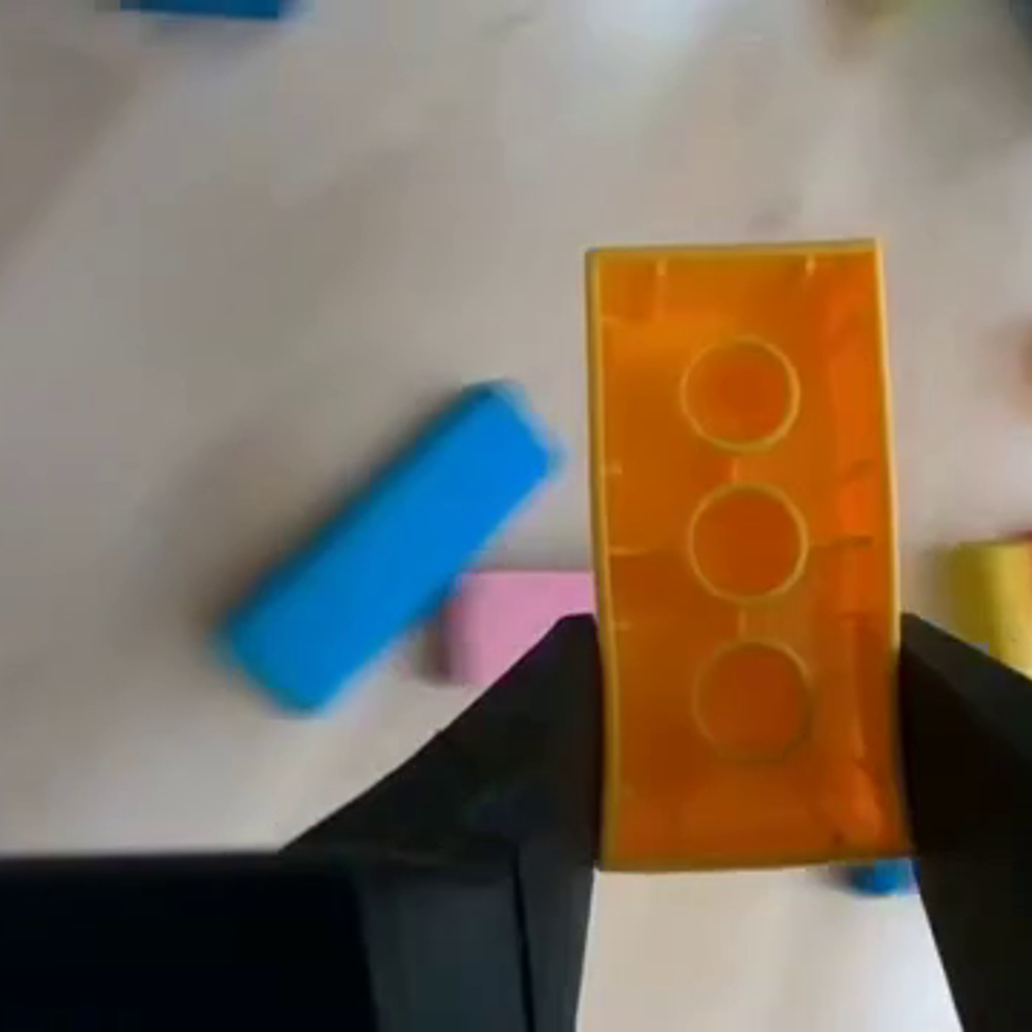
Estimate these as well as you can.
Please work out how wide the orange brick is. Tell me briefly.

I'd estimate 3.2cm.

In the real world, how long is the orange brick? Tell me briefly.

close to 6.5cm

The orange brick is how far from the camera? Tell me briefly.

I'd say 9.7cm.

